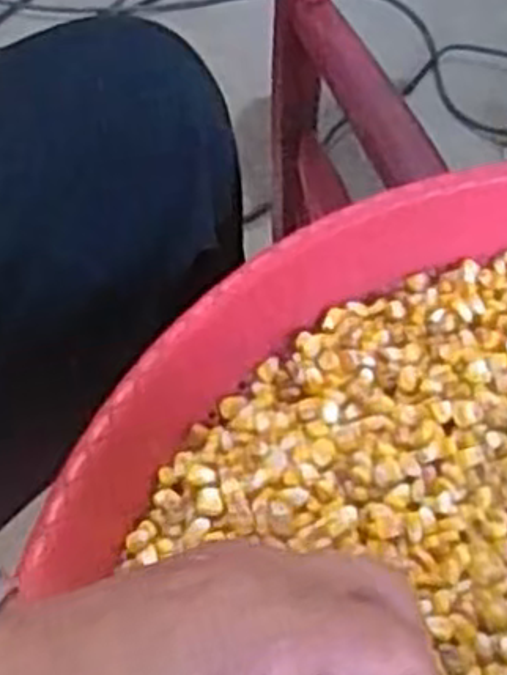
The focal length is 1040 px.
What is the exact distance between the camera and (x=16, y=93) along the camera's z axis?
0.433 m

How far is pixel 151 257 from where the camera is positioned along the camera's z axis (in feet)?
1.453

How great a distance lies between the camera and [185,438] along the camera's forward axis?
44.6 centimetres

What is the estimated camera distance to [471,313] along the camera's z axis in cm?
48.0

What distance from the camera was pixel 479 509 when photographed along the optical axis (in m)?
0.424

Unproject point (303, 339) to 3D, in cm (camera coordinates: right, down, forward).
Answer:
(2.2, 0.0, 46.9)

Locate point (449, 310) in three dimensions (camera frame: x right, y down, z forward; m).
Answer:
(0.091, -0.012, 0.482)

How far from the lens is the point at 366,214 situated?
1.536ft

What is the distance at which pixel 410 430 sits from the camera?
17.16 inches

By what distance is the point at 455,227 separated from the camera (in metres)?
0.487

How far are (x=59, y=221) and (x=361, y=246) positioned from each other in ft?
0.440

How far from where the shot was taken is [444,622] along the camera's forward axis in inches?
15.34

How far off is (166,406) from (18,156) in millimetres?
117

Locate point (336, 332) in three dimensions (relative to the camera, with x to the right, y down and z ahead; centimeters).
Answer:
(3.7, -0.3, 47.2)
